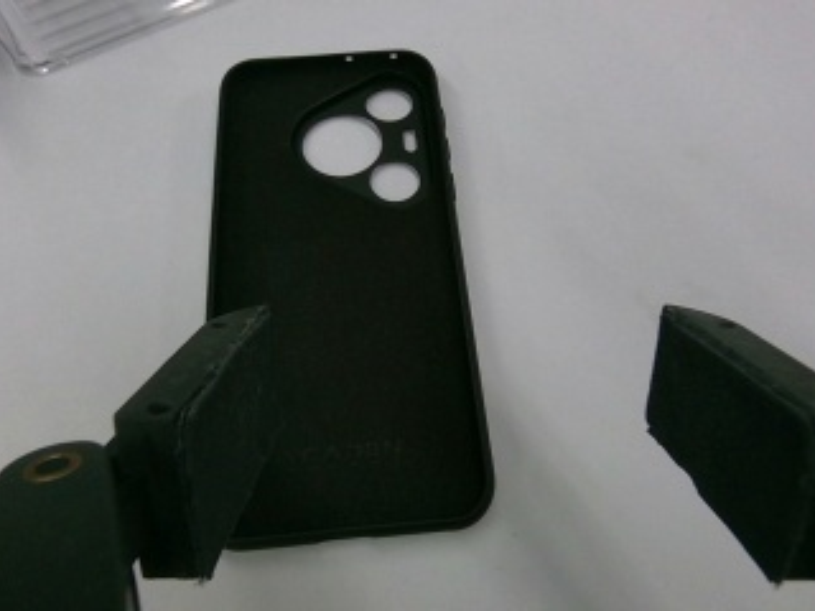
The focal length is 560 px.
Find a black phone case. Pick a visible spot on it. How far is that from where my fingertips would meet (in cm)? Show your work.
Where the fingertips would meet: pixel (458, 337), depth ≈ 11.2 cm
Black phone case: pixel (327, 253), depth ≈ 18.3 cm
Ahead = object depth − fingertip depth = 18.3 − 11.2 = 7.1 cm
Right of the fingertips ≈ -3.7 cm
Down from the fingertips ≈ -2.4 cm
Total distance = √(ahead² + right² + down²) = √(7.1² + (-3.7)² + (-2.4)²) = 8.4 cm
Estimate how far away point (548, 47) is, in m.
0.227
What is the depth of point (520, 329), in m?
0.173
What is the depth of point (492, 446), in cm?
15.8
